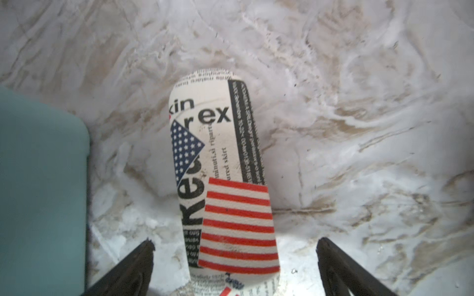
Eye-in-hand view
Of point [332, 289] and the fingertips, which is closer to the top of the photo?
the fingertips
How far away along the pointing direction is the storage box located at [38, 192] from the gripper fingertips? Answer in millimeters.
25
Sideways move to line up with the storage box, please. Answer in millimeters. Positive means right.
-129
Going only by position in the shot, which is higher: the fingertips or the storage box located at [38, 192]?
the storage box located at [38, 192]
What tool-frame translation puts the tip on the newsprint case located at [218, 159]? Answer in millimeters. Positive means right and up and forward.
[-11, 35, 35]
